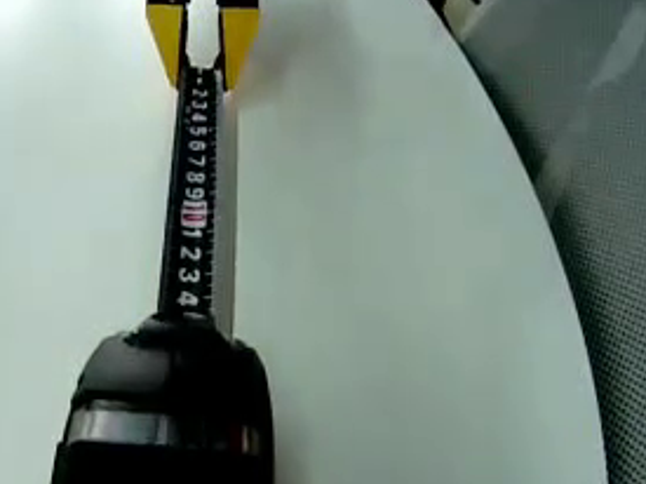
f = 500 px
does the surface at 414,306 sit closer to the lens than the surface at 158,426 does
Write 1 for yes and 0 for no. 0
Give me the range from the camera to the surface at 81,252. Measure in cm. The depth is 20.1 cm.
Camera-to-surface at 414,111 range, in cm? Roughly 31.9 cm from the viewpoint.
Can you tell how far the surface at 273,323 is from the camera, in cm? 20.1 cm, roughly.
is the camera less than 10 cm away from the surface at 348,132
Write 1 for yes and 0 for no. 0
Report the depth value at the surface at 118,43. Measure in cm. I'd say 31.5 cm.
Estimate the true distance between the surface at 348,132 and the surface at 273,323. Measure in cm. The distance is about 13.6 cm.
